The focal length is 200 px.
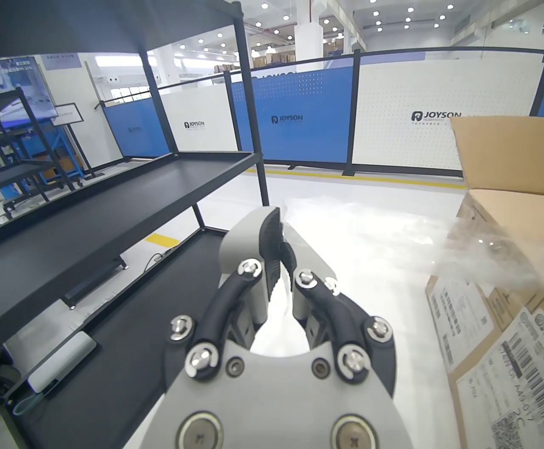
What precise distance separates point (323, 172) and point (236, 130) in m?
1.246

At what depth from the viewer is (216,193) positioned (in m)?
2.232

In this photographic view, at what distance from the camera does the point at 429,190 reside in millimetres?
1865

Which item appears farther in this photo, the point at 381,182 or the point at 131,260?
the point at 381,182

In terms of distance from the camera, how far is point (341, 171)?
8.076 feet

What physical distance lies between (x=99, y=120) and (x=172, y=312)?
178.08 inches

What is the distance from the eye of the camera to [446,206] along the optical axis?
5.302 ft

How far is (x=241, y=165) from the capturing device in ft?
1.802

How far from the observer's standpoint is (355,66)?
5.976 ft

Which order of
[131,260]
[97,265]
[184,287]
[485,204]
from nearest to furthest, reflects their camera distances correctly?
1. [485,204]
2. [97,265]
3. [184,287]
4. [131,260]

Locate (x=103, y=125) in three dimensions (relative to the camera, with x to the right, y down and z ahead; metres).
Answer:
(-3.159, -1.780, 3.469)

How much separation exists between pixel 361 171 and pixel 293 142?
871 mm

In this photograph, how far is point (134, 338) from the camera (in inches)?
21.36

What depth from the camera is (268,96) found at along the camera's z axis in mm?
2270

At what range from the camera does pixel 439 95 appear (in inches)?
65.48

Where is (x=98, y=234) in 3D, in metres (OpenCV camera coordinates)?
(-0.298, 0.017, 0.323)

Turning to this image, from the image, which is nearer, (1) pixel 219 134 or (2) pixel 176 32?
(2) pixel 176 32

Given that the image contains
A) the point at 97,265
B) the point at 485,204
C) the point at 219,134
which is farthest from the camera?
the point at 219,134

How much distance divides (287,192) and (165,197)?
1.736 m

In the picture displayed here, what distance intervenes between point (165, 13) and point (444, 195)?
2.212 meters

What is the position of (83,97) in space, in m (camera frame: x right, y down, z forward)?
(-3.253, -2.115, 3.124)

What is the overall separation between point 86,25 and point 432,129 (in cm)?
239.2

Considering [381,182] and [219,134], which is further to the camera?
[219,134]
